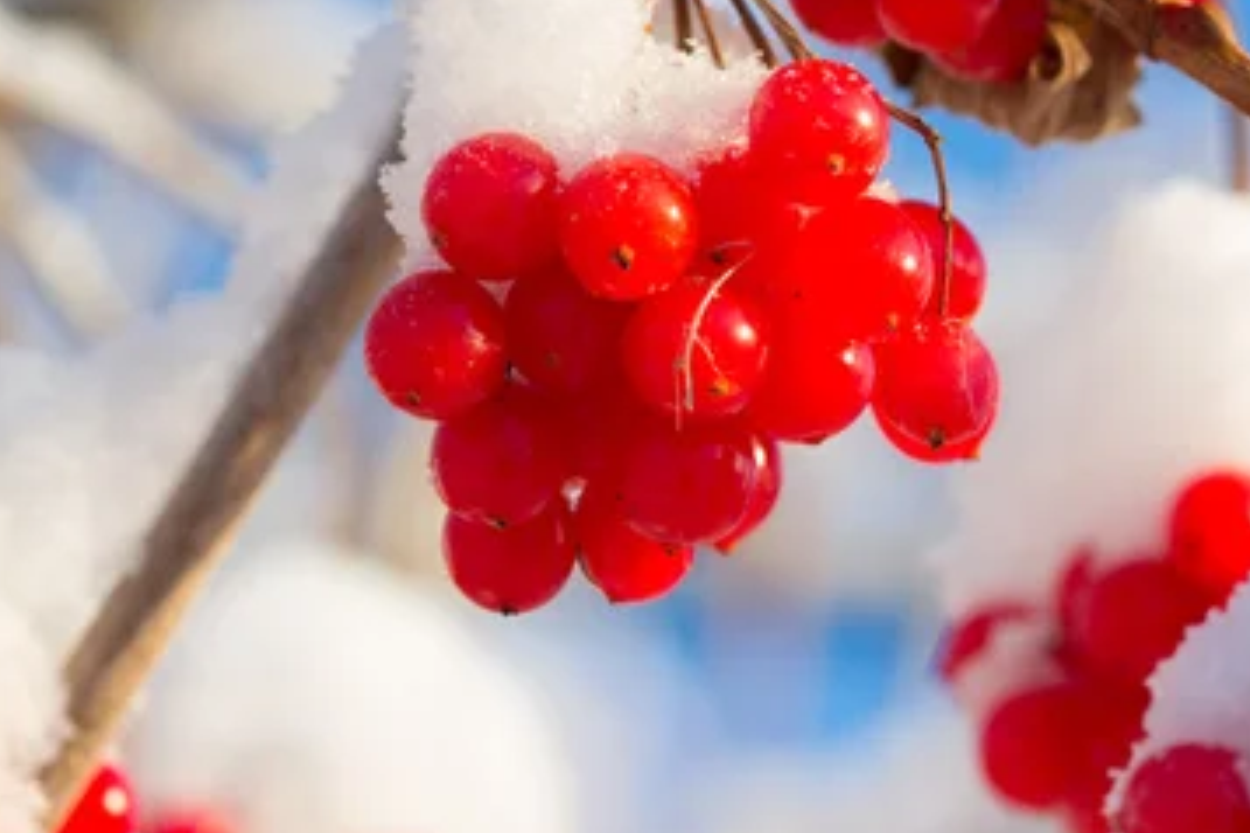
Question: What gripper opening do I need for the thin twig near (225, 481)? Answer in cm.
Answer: The span of the thin twig near (225, 481) from edge to edge is 0.5 cm.

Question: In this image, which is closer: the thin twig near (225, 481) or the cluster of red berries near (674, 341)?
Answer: Of the thin twig near (225, 481) and the cluster of red berries near (674, 341), the one in front from the camera's view is the cluster of red berries.

